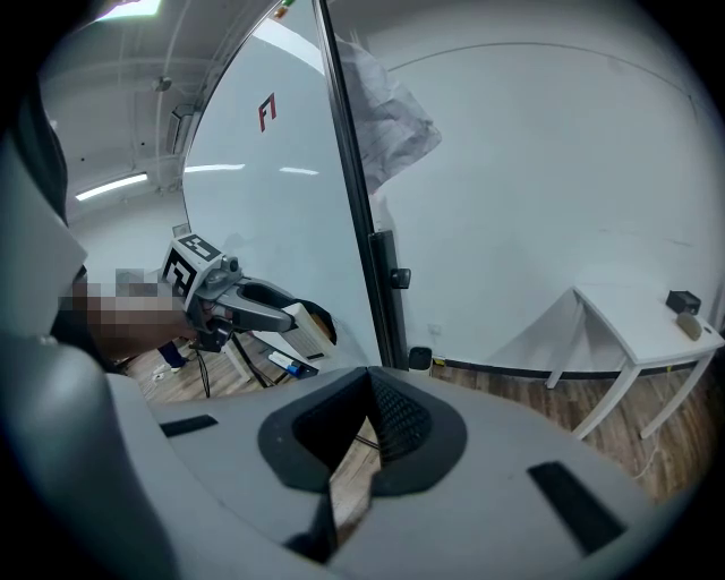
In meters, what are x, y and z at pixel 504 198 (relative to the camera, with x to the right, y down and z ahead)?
(0.745, -0.465, 0.706)

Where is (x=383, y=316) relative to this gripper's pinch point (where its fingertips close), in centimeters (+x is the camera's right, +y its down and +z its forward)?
(3.0, -1.3, 11.2)

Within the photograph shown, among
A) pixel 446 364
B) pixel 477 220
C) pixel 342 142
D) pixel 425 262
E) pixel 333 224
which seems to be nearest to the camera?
pixel 342 142

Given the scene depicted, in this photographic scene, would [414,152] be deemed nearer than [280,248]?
Yes

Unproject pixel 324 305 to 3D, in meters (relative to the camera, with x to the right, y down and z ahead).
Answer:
(-0.072, 0.035, 0.296)

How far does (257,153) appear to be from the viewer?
23.6cm

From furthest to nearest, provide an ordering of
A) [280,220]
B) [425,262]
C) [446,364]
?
[446,364] > [425,262] > [280,220]

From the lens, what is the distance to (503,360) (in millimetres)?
1016

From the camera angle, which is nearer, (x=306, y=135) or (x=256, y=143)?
(x=306, y=135)

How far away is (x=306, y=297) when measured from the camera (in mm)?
314

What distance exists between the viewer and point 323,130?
168 mm

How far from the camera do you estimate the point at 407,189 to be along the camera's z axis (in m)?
0.939

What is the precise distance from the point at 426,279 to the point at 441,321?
0.338 metres

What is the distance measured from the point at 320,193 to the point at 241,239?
30.1cm

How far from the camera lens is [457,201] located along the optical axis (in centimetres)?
83.7

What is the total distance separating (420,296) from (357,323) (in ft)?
3.224

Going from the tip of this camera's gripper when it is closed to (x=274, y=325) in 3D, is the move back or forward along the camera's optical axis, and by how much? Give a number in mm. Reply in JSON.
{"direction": "forward", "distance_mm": 89}

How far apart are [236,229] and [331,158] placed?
35.1cm

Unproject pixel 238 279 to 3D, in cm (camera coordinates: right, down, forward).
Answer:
(-19.6, -1.0, 22.8)

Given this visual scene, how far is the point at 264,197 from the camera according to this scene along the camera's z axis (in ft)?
0.881

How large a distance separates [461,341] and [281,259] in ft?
4.238

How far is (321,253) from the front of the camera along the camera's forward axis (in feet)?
0.823

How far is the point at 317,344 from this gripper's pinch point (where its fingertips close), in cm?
16.6

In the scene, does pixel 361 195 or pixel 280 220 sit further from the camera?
pixel 280 220

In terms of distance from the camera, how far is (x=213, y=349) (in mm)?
197

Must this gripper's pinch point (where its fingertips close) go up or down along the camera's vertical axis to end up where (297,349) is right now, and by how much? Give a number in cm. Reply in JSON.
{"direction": "down", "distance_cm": 4.8}

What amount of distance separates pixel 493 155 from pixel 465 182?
22.3 centimetres
